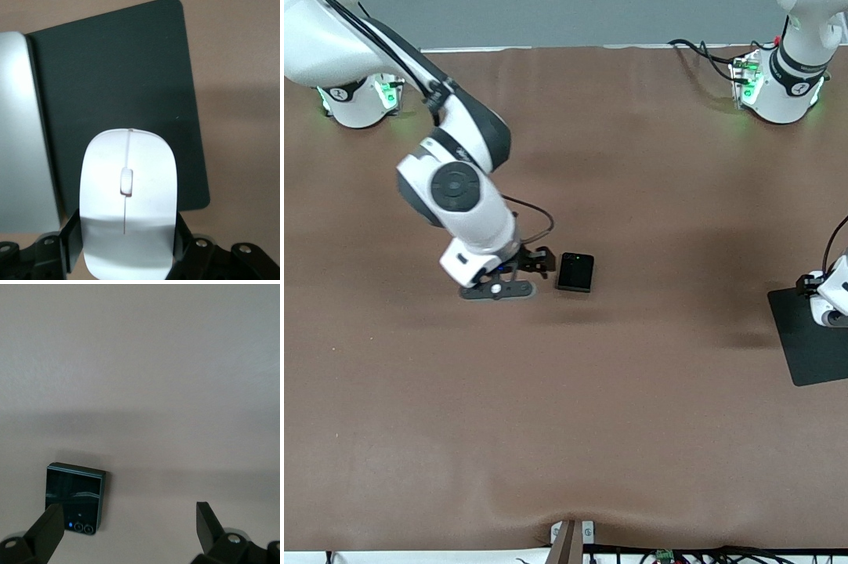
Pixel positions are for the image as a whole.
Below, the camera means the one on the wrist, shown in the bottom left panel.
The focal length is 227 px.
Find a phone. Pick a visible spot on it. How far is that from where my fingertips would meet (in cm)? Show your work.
Where the fingertips would meet: pixel (130, 506), depth ~ 16.4 cm
Phone: pixel (75, 496), depth ~ 26.9 cm
Ahead = object depth - fingertip depth = 26.9 - 16.4 = 10.5 cm
Right of the fingertips ~ -7.3 cm
Down from the fingertips ~ 2.6 cm
Distance = sqrt(ahead**2 + right**2 + down**2) = sqrt(10.5**2 + (-7.3)**2 + 2.6**2) = 13.0 cm
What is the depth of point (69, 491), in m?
0.269
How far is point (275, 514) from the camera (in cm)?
25.9
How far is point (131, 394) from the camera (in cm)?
26.2
